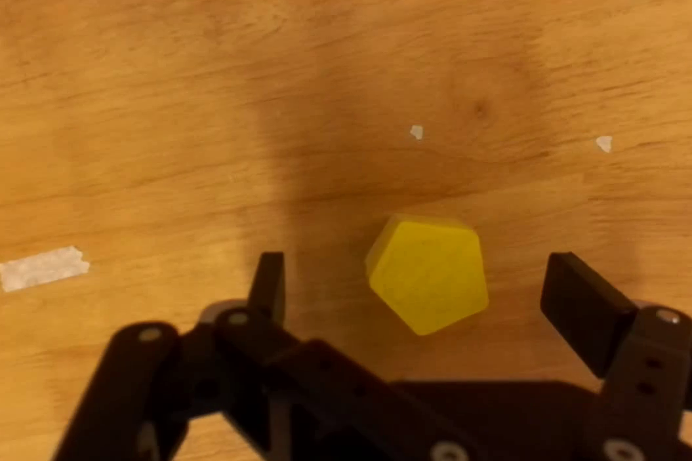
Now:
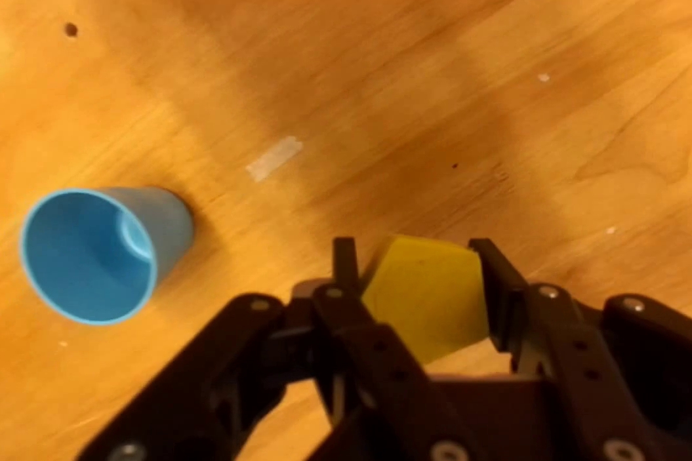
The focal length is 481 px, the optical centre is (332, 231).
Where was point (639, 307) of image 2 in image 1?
on the gripper
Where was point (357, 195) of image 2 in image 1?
hidden
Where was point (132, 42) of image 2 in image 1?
out of view
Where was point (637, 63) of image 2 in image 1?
hidden
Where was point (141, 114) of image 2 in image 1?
out of view
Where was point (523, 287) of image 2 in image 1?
on the gripper
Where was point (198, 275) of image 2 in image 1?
out of view
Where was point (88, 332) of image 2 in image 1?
out of view
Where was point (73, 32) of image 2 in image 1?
out of view
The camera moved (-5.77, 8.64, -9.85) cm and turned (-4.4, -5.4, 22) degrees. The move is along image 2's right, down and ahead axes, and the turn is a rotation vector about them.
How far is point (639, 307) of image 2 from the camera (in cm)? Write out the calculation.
Same point in image 1: it moves with the camera, so can't triangulate
Estimated depth ≈ 11.6 cm
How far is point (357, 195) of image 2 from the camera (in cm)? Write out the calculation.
Same point in image 1: hidden, so can't triangulate
Estimated depth ≈ 32.5 cm
